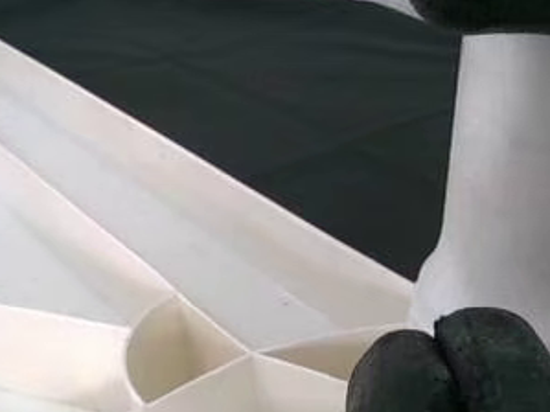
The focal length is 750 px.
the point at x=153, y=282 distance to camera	25 cm
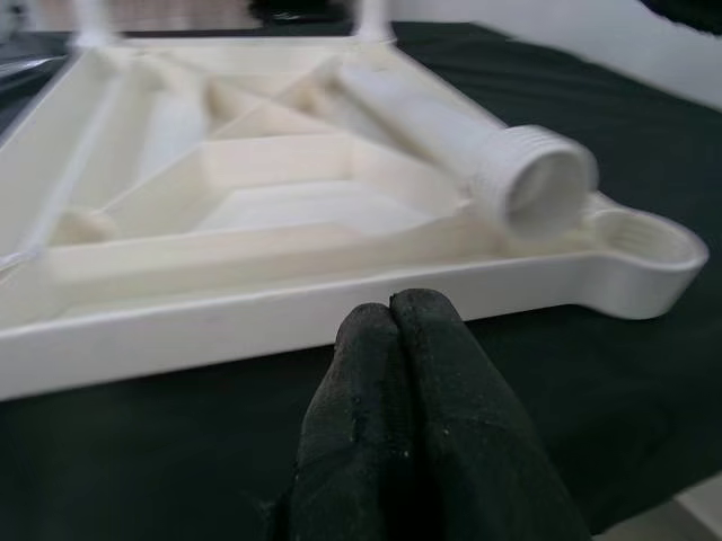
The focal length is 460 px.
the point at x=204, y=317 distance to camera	16 cm
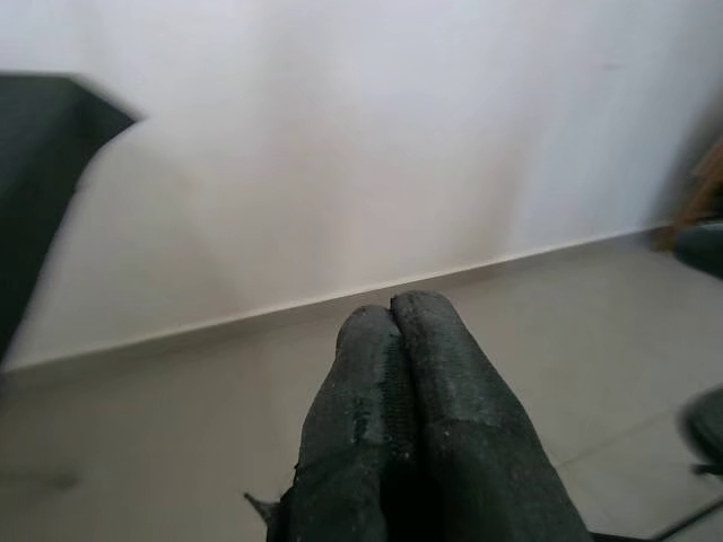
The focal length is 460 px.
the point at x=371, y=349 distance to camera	7 cm
